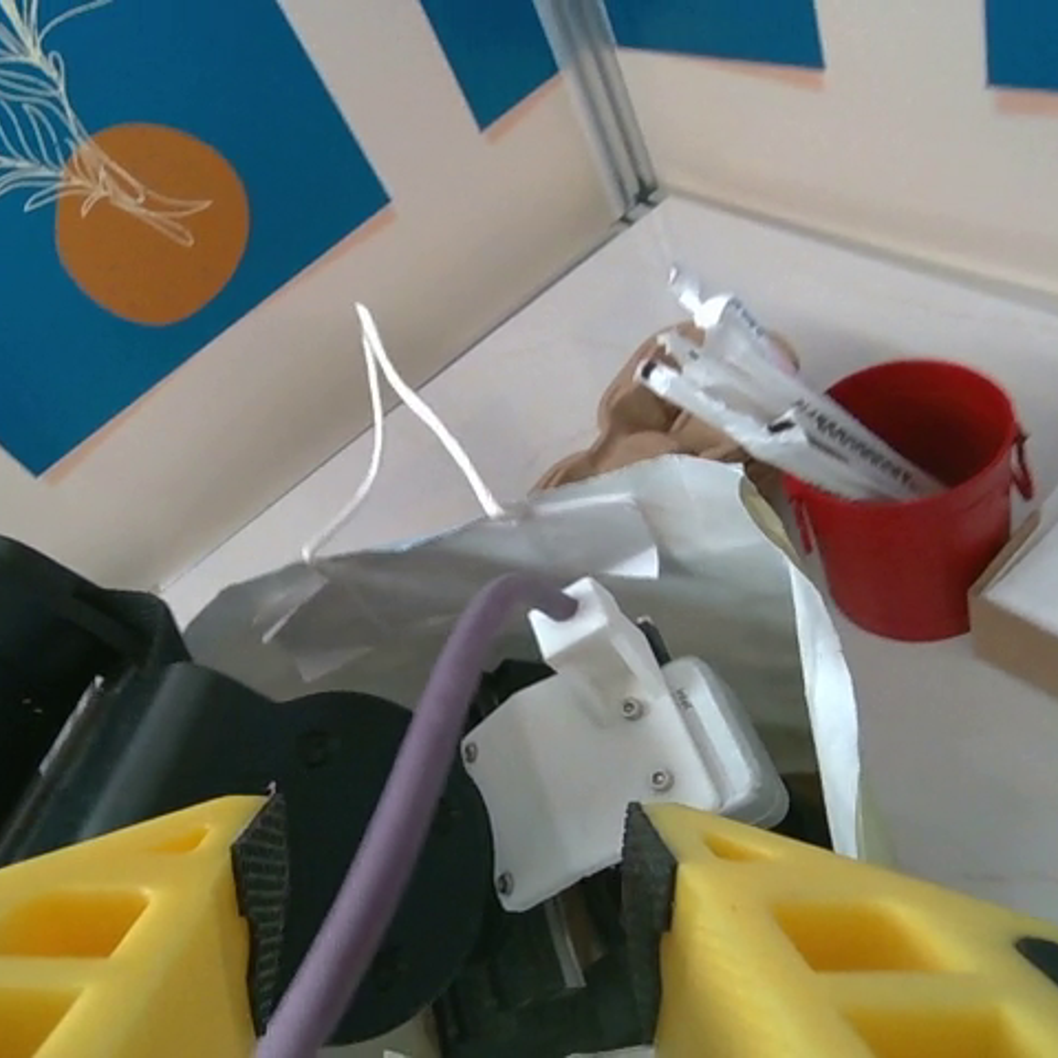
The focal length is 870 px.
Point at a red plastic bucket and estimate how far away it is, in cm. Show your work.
Location: (904, 560)
Opposite edges: (848, 616), (963, 368)
Size in the image = sqrt((963 - 848)**2 + (616 - 368)**2) = 273 px
Physical size ~ 13.9 cm
Distance from the camera = focal length * physical size / size in the image = 870 * 13.9 / 273 = 44.3 cm
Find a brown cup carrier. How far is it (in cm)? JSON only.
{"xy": [640, 428], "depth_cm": 54.1}
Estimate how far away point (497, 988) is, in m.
0.234
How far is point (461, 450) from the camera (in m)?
0.713
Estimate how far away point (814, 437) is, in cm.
39.0
